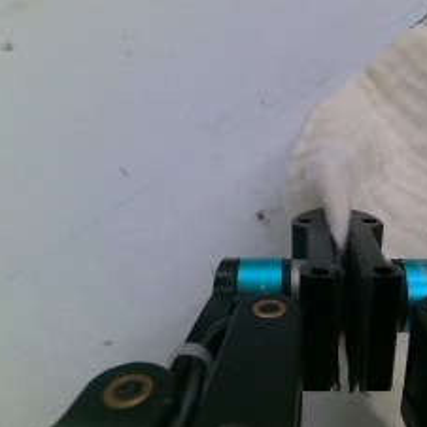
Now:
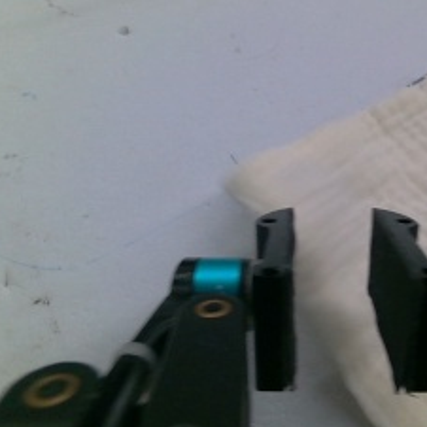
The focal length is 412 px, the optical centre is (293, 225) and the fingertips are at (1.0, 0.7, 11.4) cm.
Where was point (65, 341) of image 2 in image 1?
out of view
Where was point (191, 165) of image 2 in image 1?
[80, 185]
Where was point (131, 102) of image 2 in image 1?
[15, 125]
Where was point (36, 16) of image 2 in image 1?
out of view
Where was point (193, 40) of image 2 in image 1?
[82, 48]
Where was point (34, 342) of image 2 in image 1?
out of view
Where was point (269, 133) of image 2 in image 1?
[163, 139]
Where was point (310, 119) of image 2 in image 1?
[207, 119]
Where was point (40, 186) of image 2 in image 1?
out of view
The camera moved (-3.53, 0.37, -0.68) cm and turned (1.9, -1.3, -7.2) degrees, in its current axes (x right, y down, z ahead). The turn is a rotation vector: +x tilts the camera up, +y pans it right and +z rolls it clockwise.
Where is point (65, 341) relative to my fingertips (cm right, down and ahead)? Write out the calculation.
In image 1: out of view, so can't triangulate
Estimated depth ~ 12.6 cm
Right of the camera = (x - centre x) * depth / focal length = (65 - 293) * 12.6 / 412 = -7.0 cm
Down from the camera = (y - centre y) * depth / focal length = (341 - 225) * 12.6 / 412 = 3.5 cm
From the fingertips = (right, down, depth) - fingertips = (-7.0, 3.5, 12.6) - (1.0, 0.7, 11.4) = (-8.0, 2.8, 1.2) cm
Between the fingers? no
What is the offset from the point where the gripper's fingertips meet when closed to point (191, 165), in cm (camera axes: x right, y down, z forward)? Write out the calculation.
In image 1: (80, 185)
Lens distortion: small
Corrected for the turn = (80, 185) rotated by (-1.9, 1.3, 7.2) degrees = (98, 174)
Parallax in x = 98 - 191 = -93 px
Pixels from centre = 98 - 293 = -195 px
Depth = (focal length * move right - pixels from centre * move ahead) / parallax = (412 * (-3.53) - (-195) * (-0.68)) / (-93) = (-1454.36 - 132.6) / (-93) = -1586.96 / (-93) = 17.1 cm
Right of the camera = (x - centre x) * depth / focal length = (191 - 293) * 17.1 / 412 = -4.2 cm
Down from the camera = (y - centre y) * depth / focal length = (165 - 225) * 17.1 / 412 = -2.5 cm
From the fingertips = (right, down, depth) - fingertips = (-4.2, -2.5, 17.1) - (1.0, 0.7, 11.4) = (-5.2, -3.2, 5.7) cm
Between the fingers? no
